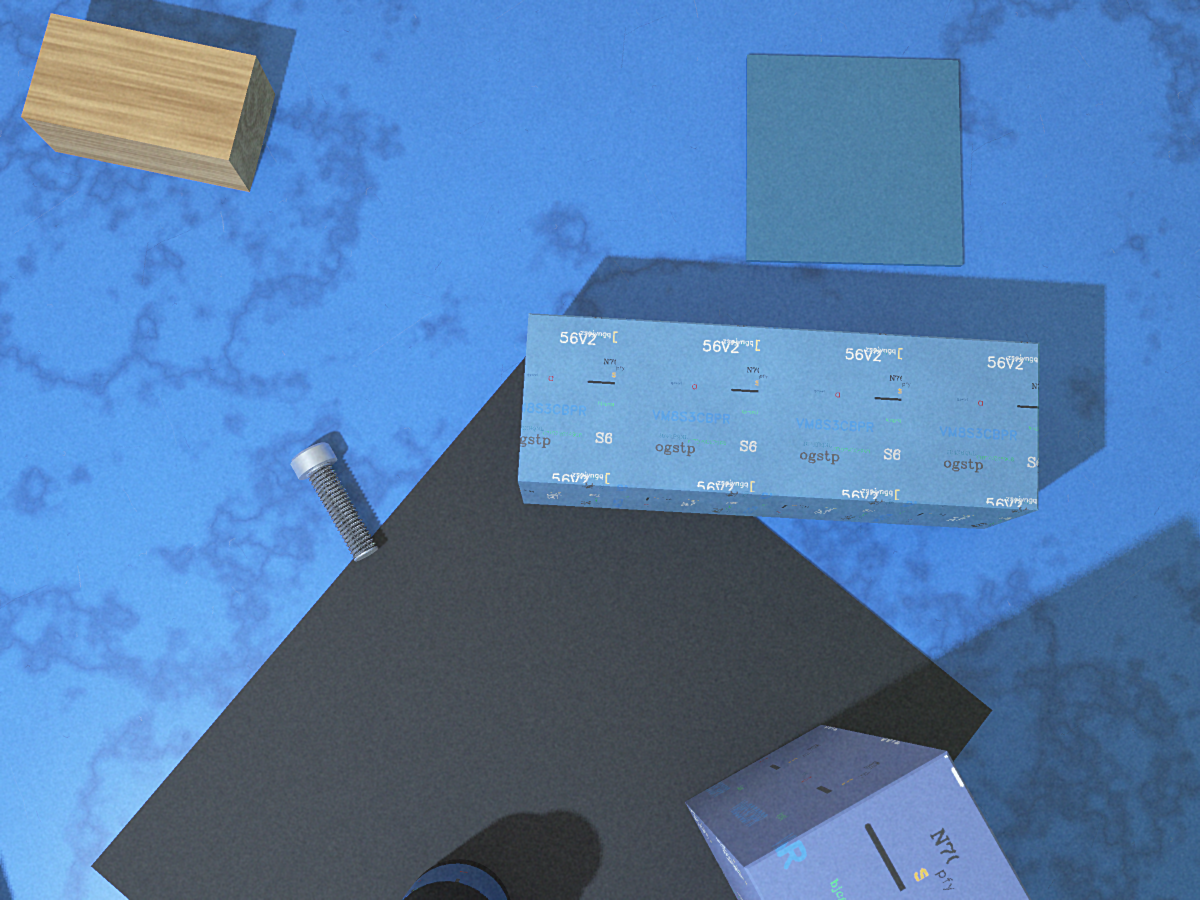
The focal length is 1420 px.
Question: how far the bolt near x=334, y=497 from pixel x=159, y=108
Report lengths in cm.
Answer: 18 cm.

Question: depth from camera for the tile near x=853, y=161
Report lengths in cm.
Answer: 65 cm.

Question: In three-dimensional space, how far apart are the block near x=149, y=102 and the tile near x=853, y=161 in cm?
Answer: 31 cm.

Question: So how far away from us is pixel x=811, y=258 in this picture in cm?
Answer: 64 cm.

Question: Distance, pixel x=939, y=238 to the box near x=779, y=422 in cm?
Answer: 15 cm.

